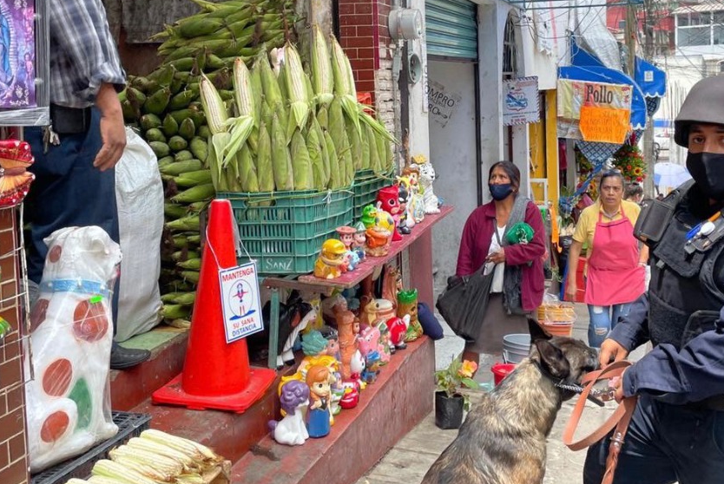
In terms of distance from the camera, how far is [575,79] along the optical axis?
14971mm

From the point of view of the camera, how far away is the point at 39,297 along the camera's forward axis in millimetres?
3217

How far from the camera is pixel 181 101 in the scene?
5.43 meters

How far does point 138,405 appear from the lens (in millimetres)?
4126

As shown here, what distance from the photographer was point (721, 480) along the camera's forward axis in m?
2.96

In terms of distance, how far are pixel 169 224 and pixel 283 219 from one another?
82cm

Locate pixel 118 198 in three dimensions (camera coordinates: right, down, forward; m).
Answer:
(-1.23, -0.23, 4.23)

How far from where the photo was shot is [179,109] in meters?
5.46

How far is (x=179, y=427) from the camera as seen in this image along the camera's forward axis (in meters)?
3.84

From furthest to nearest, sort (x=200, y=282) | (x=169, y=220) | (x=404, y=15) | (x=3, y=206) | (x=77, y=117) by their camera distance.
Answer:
1. (x=404, y=15)
2. (x=169, y=220)
3. (x=200, y=282)
4. (x=77, y=117)
5. (x=3, y=206)

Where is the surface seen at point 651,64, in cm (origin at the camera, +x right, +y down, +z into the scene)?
(758, -465, 2071)

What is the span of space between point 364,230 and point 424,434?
173 cm

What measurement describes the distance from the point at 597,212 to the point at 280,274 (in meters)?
4.34

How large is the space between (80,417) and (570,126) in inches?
491

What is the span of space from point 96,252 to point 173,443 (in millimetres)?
809

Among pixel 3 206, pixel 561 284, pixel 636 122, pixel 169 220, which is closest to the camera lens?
pixel 3 206

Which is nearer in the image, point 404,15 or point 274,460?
point 274,460

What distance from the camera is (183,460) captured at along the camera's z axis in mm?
3008

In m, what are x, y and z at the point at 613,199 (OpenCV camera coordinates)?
(2.38, -0.40, 7.57)

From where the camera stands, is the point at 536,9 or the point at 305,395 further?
the point at 536,9

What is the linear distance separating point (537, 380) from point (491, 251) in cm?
356

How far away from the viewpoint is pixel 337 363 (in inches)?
186

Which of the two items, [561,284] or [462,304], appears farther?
[561,284]
